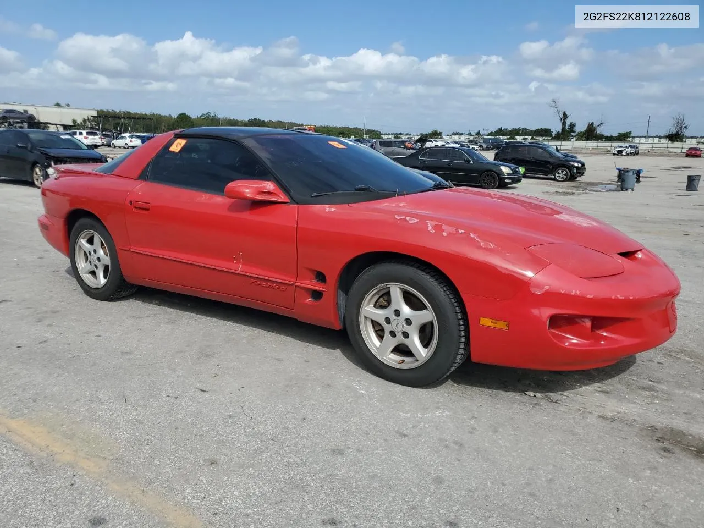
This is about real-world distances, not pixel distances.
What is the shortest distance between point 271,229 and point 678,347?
288cm

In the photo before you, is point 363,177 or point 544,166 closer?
point 363,177

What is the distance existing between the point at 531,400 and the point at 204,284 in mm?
2279

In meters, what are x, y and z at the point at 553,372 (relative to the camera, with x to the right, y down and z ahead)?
(1.25, 0.67, 3.54)

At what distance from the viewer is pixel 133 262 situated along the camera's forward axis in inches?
171

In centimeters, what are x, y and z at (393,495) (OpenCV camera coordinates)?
(17, 92, 226)

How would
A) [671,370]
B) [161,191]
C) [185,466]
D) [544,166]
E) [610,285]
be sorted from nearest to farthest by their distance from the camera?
1. [185,466]
2. [610,285]
3. [671,370]
4. [161,191]
5. [544,166]

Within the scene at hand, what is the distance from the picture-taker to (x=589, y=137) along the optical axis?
3073 inches

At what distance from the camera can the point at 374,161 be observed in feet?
14.2

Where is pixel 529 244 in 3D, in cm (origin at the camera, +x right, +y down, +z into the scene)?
(92, -10, 295)

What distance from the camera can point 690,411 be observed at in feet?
9.77

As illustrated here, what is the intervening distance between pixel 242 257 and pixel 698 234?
8287 millimetres

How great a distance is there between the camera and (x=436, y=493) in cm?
228

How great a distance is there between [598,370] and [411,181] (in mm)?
1821

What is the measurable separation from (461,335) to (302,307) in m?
1.06

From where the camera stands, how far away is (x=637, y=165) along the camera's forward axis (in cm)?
3591

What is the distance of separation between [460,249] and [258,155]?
5.35 feet

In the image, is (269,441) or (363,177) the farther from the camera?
(363,177)

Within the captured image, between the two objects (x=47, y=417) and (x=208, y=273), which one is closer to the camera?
(x=47, y=417)

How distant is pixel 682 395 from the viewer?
318 centimetres

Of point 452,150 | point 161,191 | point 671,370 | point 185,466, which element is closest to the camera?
point 185,466

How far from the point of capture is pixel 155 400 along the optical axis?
3023 mm

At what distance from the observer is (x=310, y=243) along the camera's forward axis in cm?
344
